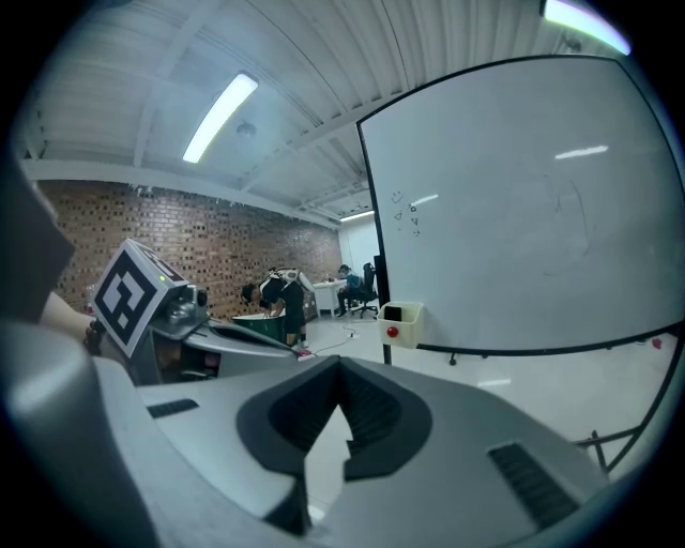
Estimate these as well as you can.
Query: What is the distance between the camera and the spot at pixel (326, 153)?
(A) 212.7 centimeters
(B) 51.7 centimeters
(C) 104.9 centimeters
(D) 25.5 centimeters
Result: (A) 212.7 centimeters
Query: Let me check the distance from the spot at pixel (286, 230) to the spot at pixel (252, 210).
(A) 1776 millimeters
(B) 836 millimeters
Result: (B) 836 millimeters
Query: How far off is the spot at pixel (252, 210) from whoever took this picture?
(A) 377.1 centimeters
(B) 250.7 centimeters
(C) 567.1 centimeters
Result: (B) 250.7 centimeters
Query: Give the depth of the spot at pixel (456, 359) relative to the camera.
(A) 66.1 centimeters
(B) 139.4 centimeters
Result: (B) 139.4 centimeters
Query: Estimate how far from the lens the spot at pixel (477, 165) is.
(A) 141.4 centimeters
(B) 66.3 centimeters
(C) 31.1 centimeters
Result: (C) 31.1 centimeters
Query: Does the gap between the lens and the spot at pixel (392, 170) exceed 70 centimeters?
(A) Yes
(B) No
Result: (B) No
